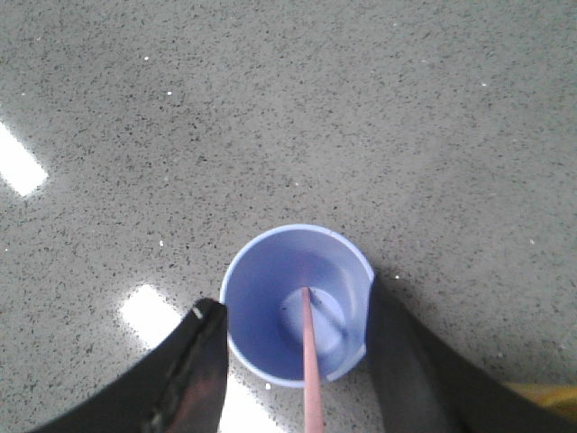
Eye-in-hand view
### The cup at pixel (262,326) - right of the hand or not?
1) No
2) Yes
1) No

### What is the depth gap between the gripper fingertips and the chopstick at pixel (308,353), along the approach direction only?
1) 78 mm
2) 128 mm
1) 78 mm

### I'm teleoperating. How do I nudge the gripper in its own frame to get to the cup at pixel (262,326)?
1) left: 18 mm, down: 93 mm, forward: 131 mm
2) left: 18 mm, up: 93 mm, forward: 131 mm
1) left: 18 mm, down: 93 mm, forward: 131 mm

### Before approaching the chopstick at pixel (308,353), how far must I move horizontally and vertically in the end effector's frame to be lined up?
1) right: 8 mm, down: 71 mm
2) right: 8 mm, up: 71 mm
1) right: 8 mm, down: 71 mm

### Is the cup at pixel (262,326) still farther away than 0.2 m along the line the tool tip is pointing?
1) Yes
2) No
2) No

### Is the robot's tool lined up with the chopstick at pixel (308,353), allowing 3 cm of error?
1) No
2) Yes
1) No

